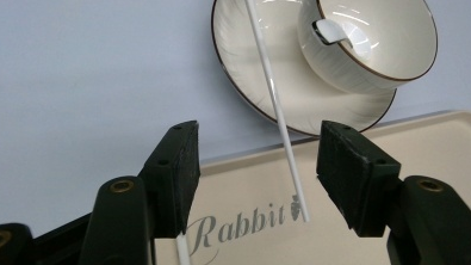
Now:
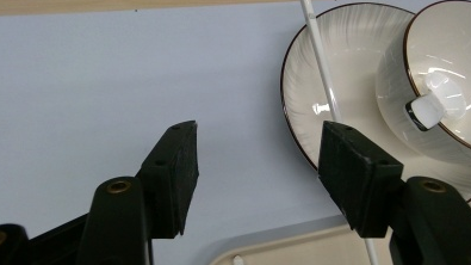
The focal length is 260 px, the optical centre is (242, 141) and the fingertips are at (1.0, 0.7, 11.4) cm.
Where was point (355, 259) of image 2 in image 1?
[282, 181]
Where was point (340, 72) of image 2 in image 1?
[266, 19]
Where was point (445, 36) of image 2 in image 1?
out of view
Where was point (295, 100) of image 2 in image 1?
[226, 41]
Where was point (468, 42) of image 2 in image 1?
out of view
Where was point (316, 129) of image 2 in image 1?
[249, 70]
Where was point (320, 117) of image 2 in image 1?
[250, 59]
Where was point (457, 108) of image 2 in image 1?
[366, 51]
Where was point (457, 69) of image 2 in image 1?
[362, 17]
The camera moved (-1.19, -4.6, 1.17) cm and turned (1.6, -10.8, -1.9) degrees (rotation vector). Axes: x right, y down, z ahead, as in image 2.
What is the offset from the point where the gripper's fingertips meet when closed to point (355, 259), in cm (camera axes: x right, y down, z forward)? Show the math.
Same point in image 1: (282, 181)
Lens distortion: small
Without the rotation = (282, 181) rotated by (-1.6, 10.8, 1.9) degrees = (333, 193)
Disparity in y = 193 − 259 = -66 px
Pixels from centre = 193 − 141 = 52 px
Depth = (focal length × move down − pixels from centre × move ahead) / disparity = (260 × (-4.6) − 52 × 1.17) / (-66) = (-1196 − 60.84) / (-66) = -1256.84 / (-66) = 19.0 cm
Right of the camera ≈ 8.4 cm
Down from the camera ≈ 8.8 cm
Offset = (right, down, depth) − fingertips = (8.4, 8.8, 19.0) − (1.0, 0.7, 11.4) = (7.4, 8.1, 7.6) cm
Is that point where the fingertips would close? no
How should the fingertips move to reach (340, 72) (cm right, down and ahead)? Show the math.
Same point in image 1: (266, 19)
Lens distortion: small
Without the rotation = (266, 19) rotated by (-1.6, 10.8, 1.9) degrees = (320, 25)
Disparity in y = 25 − 72 = -47 px
Pixels from centre = 25 − 141 = -116 px
Depth = (focal length × move down − pixels from centre × move ahead) / disparity = (260 × (-4.6) − (-116) × 1.17) / (-47) = (-1196 − (-135.72)) / (-47) = -1060.28 / (-47) = 22.6 cm
Right of the camera = (x − centre x) × depth / focal length = (340 − 242) × 22.6 / 260 = 8.5 cm
Down from the camera = (y − centre y) × depth / focal length = (72 − 141) × 22.6 / 260 = -6.0 cm
Offset = (right, down, depth) − fingertips = (8.5, -6.0, 22.6) − (1.0, 0.7, 11.4) = (7.5, -6.7, 11.2) cm
Is that point where the fingertips would close? no
